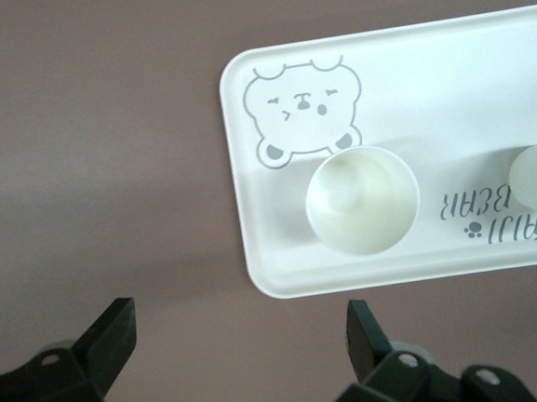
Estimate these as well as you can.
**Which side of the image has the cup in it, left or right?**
right

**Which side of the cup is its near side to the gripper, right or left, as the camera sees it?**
left

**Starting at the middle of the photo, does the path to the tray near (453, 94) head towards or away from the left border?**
away from

